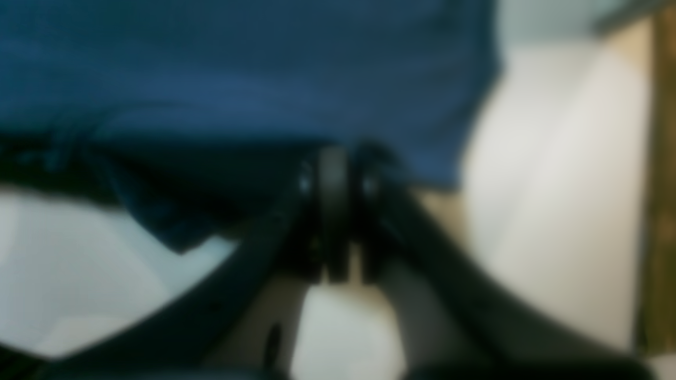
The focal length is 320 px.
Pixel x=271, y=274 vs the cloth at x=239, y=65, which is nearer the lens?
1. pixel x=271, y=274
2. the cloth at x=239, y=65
1.
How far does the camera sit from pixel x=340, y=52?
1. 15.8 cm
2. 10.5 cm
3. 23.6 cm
3.
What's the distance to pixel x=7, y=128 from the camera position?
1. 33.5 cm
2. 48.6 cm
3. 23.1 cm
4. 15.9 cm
4.
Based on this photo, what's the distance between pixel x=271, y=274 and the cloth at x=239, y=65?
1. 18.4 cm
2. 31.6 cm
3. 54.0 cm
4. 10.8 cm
1.
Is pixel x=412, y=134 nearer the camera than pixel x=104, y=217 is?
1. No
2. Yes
1.
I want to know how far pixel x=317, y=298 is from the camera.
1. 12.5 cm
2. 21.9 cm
2.
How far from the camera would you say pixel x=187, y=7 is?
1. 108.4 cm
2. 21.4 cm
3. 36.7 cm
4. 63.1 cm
2.
